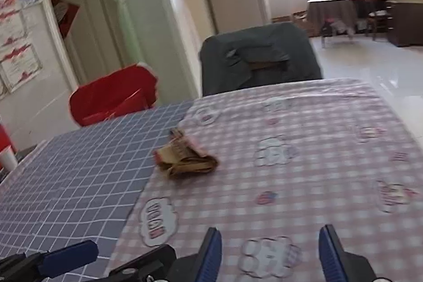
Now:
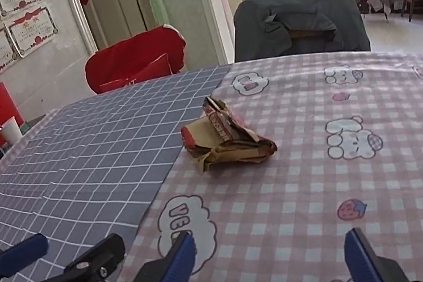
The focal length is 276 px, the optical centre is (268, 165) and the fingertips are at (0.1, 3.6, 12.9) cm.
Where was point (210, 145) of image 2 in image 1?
[172, 161]
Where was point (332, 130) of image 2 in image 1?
[261, 146]
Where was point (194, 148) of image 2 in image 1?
[162, 165]
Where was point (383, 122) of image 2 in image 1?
[301, 138]
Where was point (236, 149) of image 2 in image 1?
[190, 164]
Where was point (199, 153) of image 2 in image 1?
[166, 168]
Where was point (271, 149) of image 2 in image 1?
[214, 163]
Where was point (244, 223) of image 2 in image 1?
[195, 211]
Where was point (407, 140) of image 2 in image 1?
[316, 149]
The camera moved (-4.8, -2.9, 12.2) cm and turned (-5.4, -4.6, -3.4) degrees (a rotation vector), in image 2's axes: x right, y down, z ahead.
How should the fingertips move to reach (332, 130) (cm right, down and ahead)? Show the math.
In image 1: (261, 146)
Lens distortion: small
Corrected for the turn = (261, 146) rotated by (5.4, 4.6, 3.4) degrees = (285, 120)
Shift in x = 285 - 332 = -47 px
Pixels from centre = 285 - 268 = 17 px
Depth = (focal length × move right - pixels from centre × move ahead) / shift = (276 × (-4.8) - 17 × 12.2) / (-47) = (-1324.8 - 207.4) / (-47) = -1532.2 / (-47) = 32.6 cm
Right of the camera ≈ 7.8 cm
Down from the camera ≈ -4.2 cm
Offset = (right, down, depth) - fingertips = (7.8, -4.2, 32.6) - (0.1, 3.6, 12.9) = (7.7, -7.8, 19.7) cm
If I closed now, would that point be between the fingertips? no
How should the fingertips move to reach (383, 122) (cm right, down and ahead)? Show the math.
In image 1: (301, 138)
Lens distortion: too large to triangulate
Depth by eye ≈ 31.3 cm
Right of the camera ≈ 14.1 cm
Down from the camera ≈ -5.2 cm
Offset = (right, down, depth) - fingertips = (14.1, -5.2, 31.3) - (0.1, 3.6, 12.9) = (14.0, -8.8, 18.4) cm
If I closed now, would that point be between the fingertips? no
